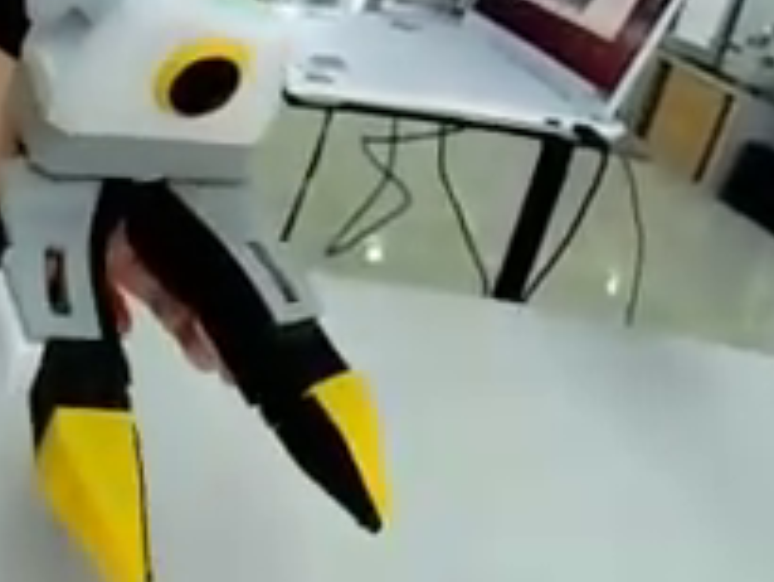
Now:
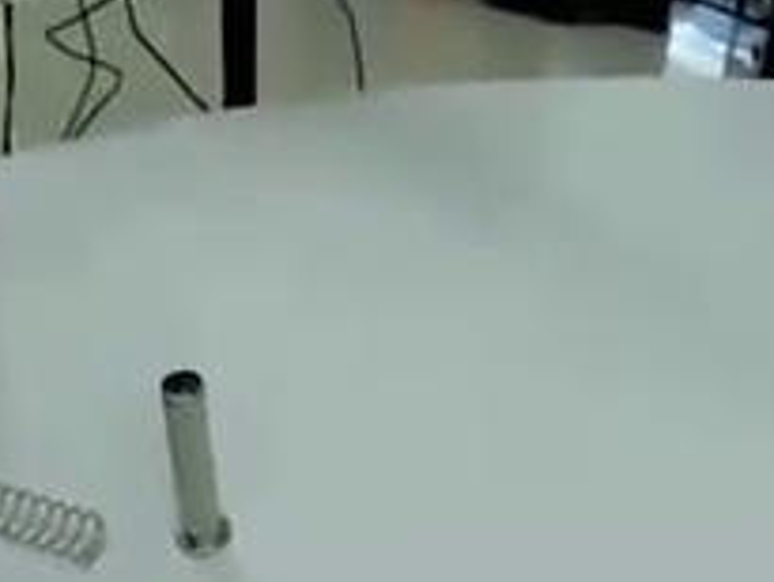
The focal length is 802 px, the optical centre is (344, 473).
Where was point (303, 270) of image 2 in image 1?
[579, 506]
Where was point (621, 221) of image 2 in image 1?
out of view
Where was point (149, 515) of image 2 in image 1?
out of view
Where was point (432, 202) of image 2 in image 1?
[680, 470]
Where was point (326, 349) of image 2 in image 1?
out of view
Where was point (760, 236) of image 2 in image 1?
out of view
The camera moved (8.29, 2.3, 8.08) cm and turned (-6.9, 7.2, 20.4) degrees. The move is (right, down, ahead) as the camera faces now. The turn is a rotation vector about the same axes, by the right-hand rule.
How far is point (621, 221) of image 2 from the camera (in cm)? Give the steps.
Match in image 1: out of view, so can't triangulate
Depth: about 41.0 cm
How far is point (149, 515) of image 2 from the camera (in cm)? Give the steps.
Match in image 1: out of view, so can't triangulate
Depth: about 24.4 cm
